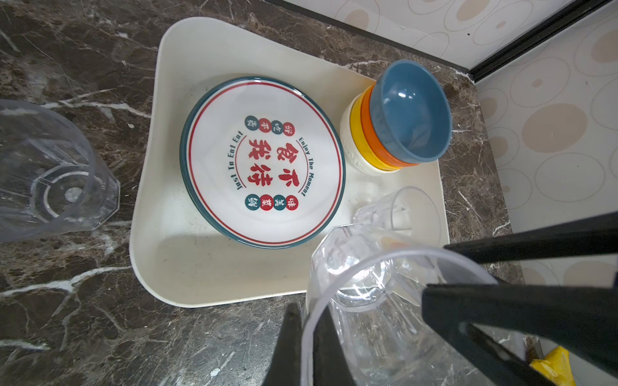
### Does a 30 cm opening suffice to grasp the white plate at column 262, row 166 across its width? Answer in JSON.
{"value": true}

### Out of the shallow white rectangular bin and the white plate at column 262, row 166, which one is the farther away? Answer in JSON.
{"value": "white plate"}

